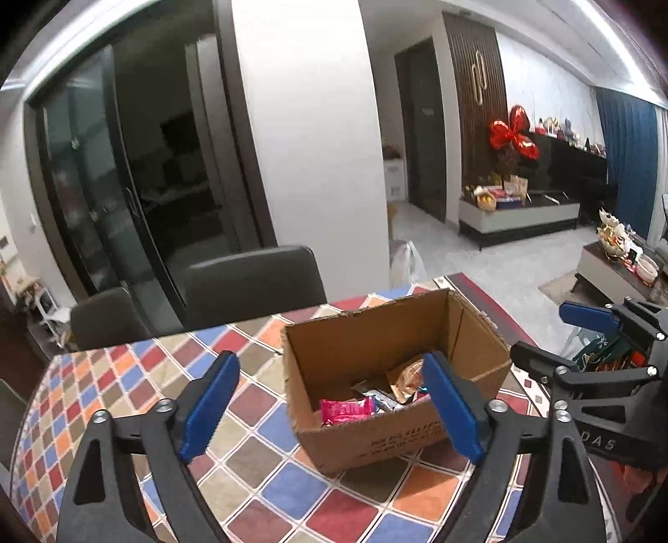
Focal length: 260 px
Quick one: depth of the pink packet near x=346, y=409 in cm?
31.7 centimeters.
Compute the depth of point x=120, y=237 in camera coordinates. I need it in cm.
113.7 centimeters.
How far does point x=281, y=379 sit from the pink packet near x=346, y=409 in cm?
14.7 centimeters.
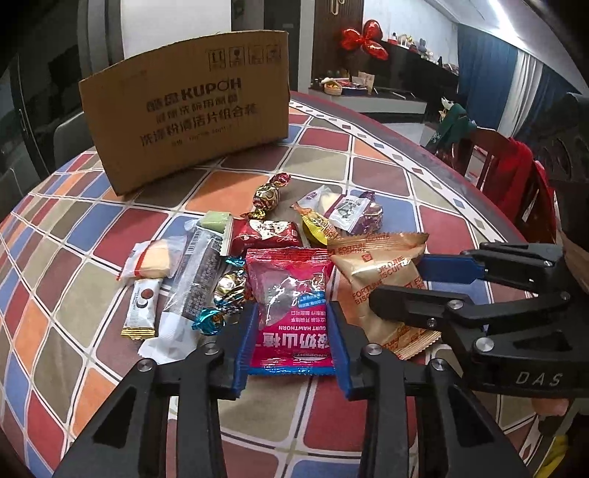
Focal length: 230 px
Quick one: depth of the cardboard box near x=188, y=121 in cm?
19.2 centimeters.
Compute the depth of the red hawthorn packet near x=291, y=309 in camera coordinates. I need it in cm.
11.1 centimeters.
How far does the red hawthorn packet near x=291, y=309 sit from the cardboard box near x=188, y=121 in cm?
21.3 centimeters.
